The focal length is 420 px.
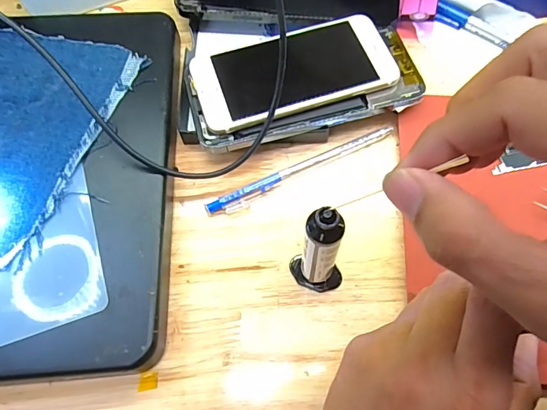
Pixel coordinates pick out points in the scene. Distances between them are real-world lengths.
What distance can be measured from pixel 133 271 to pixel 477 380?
0.599 feet

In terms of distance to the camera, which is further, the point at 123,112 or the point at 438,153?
the point at 123,112

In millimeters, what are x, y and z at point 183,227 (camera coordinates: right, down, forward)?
(-58, 15, 280)

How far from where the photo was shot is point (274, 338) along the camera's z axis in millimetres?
248

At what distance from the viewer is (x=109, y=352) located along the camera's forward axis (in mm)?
228

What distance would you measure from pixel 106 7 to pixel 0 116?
12.7cm

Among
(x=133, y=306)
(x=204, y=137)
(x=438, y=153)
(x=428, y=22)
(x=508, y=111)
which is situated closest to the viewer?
(x=508, y=111)

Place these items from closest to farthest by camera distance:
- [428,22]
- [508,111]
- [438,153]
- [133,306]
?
[508,111], [438,153], [133,306], [428,22]

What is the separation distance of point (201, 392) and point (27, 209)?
0.147 metres

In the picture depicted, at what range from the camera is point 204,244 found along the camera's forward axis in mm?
275

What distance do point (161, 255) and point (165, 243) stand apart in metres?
0.011

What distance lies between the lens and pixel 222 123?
0.902ft

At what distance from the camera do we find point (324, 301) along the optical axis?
255 millimetres

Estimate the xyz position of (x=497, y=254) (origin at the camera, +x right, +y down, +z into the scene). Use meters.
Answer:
(0.064, 0.014, 0.116)

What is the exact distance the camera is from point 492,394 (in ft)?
0.495

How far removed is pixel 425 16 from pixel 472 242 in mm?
272

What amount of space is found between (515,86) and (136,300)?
209 mm

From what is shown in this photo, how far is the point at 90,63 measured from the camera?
30.2 cm

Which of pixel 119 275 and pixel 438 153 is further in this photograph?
pixel 119 275

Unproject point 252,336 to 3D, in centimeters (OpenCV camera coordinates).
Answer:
(-1.2, 7.7, 24.9)

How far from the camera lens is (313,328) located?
0.817 feet

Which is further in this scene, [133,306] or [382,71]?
[382,71]

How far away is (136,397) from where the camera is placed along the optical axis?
0.239 m
